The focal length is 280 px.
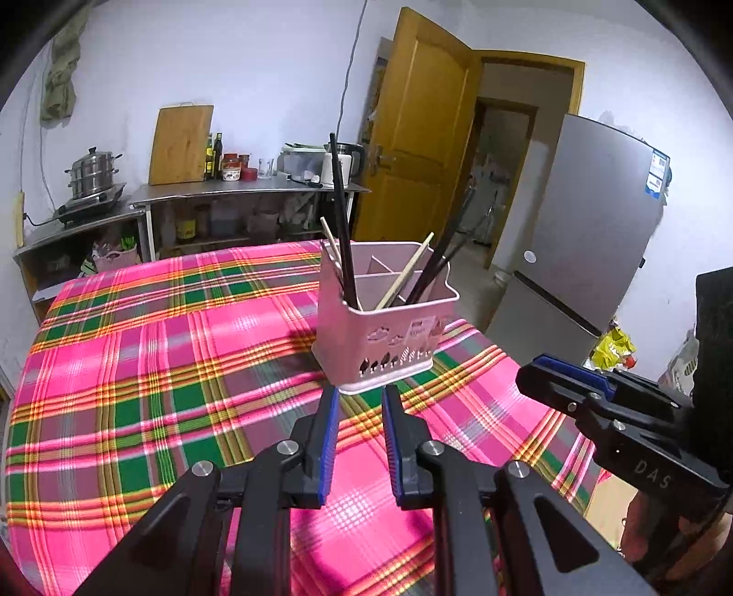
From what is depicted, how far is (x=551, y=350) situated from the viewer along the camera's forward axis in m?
0.995

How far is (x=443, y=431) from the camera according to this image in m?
0.291

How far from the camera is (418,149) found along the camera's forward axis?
4.975ft

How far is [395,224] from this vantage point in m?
1.778

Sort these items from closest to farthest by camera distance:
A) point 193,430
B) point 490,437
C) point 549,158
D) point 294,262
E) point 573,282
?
point 193,430, point 490,437, point 294,262, point 573,282, point 549,158

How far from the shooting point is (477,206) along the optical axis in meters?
3.494

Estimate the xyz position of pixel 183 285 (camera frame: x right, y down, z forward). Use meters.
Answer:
(-0.322, -0.062, 0.426)

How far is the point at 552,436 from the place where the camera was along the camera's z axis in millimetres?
296

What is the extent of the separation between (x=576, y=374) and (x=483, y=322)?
1.977 metres

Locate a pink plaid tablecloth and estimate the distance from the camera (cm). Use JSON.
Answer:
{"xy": [138, 367], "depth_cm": 25.9}

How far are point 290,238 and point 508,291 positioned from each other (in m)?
1.148

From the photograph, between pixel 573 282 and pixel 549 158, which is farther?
pixel 549 158

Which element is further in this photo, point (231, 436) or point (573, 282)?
point (573, 282)

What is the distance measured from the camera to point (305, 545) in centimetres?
16.9

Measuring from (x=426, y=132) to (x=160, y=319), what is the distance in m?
1.783

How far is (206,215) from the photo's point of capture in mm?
1277

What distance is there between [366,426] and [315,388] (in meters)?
0.072

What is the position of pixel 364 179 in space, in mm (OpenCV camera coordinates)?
(6, -800, 1461)
